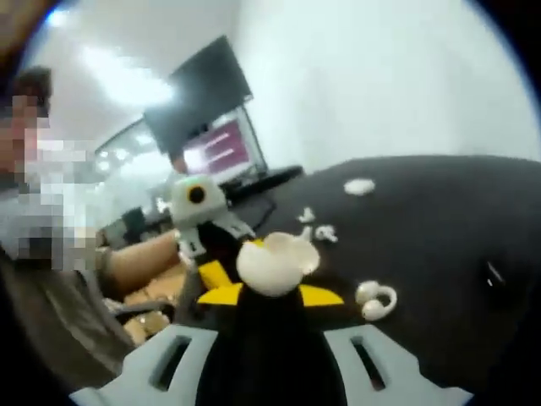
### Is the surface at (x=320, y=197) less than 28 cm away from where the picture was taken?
no

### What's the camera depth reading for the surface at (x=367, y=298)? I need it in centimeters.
9.4

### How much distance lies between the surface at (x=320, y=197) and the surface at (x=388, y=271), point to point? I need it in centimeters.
27.6

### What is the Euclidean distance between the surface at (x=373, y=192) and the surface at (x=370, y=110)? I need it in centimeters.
46.8

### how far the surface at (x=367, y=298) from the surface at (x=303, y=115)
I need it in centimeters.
114.8

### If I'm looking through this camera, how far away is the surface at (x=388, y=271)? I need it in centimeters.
11.8

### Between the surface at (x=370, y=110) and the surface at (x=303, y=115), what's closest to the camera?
surface at (x=370, y=110)

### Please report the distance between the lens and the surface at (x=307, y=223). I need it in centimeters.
27.9

